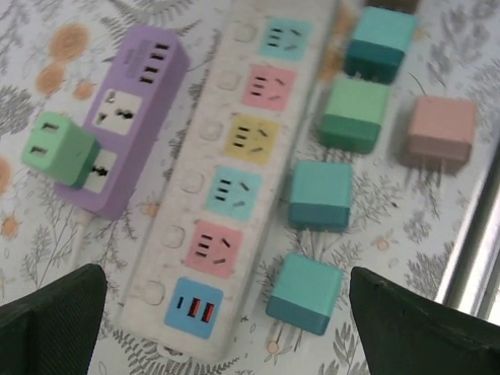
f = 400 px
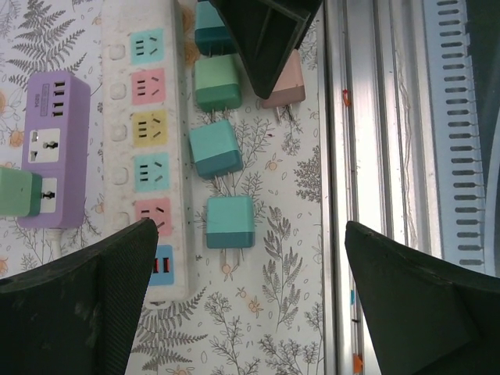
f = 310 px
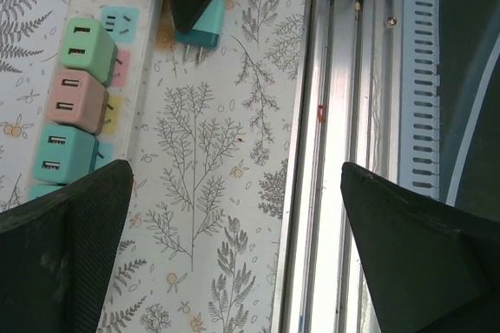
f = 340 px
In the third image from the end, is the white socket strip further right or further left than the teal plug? right
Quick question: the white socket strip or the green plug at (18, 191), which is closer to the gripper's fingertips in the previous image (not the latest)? white socket strip
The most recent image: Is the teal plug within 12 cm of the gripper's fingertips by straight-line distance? nope
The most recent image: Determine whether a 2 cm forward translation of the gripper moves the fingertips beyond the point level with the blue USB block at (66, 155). nope
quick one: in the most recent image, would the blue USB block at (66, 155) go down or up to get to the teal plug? up
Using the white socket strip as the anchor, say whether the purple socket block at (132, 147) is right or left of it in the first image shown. left
